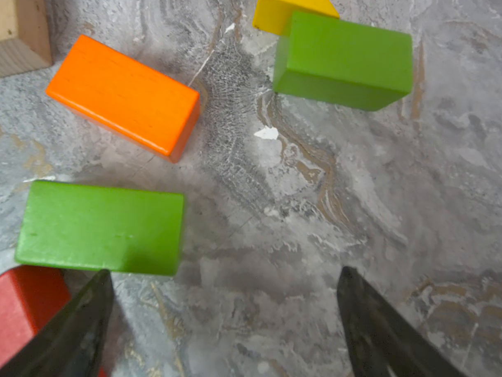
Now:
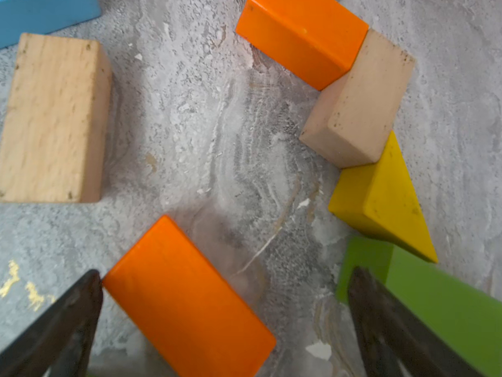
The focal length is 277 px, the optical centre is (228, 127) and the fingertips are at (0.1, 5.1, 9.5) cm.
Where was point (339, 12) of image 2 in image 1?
out of view
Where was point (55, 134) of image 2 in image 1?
out of view
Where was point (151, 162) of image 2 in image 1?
[89, 27]
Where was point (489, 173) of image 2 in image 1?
out of view
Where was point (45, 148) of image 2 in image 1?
out of view
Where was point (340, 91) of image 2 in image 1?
out of view
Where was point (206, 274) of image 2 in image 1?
[127, 62]
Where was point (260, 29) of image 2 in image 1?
out of view
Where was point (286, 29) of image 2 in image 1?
out of view
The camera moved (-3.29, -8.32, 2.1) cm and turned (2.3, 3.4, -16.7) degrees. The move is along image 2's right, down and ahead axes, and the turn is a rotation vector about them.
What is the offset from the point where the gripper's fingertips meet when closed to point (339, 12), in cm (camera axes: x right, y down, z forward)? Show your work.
Same point in image 1: out of view, so can't triangulate
Depth by eye: about 14.0 cm
Right of the camera: about 5.7 cm
Down from the camera: about -5.4 cm
Offset = (right, down, depth) - fingertips = (5.7, -5.4, 14.0) - (0.1, 5.1, 9.5) = (5.6, -10.5, 4.5) cm
Between the fingers? no
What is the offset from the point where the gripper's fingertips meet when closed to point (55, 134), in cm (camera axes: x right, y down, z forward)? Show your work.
Same point in image 1: out of view, so can't triangulate
Depth by eye: about 10.0 cm
Right of the camera = (x - centre x) * depth / focal length = (55 - 228) * 10.0 / 277 = -6.2 cm
Down from the camera = (y - centre y) * depth / focal length = (134 - 127) * 10.0 / 277 = 0.3 cm
Offset = (right, down, depth) - fingertips = (-6.2, 0.3, 10.0) - (0.1, 5.1, 9.5) = (-6.3, -4.8, 0.5) cm
Between the fingers? no
